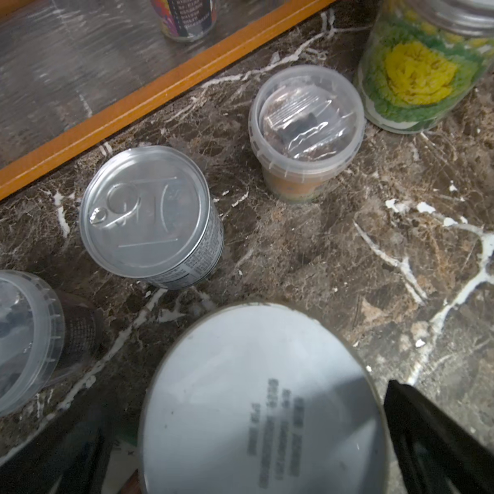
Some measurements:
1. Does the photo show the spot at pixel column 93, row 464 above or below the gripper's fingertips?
The spot at pixel column 93, row 464 appears below the gripper's fingertips in the photo.
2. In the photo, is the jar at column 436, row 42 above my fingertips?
Yes.
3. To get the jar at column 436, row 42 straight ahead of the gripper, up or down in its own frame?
To aim directly at the jar at column 436, row 42, the end effector must shift, in its own frame, up.
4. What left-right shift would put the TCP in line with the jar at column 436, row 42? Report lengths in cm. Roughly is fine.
11 centimetres right, more or less.
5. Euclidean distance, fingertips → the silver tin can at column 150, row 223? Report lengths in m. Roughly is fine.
Around 0.10 metres to the silver tin can at column 150, row 223.
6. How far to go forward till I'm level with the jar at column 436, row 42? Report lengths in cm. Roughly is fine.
13 centimetres more.
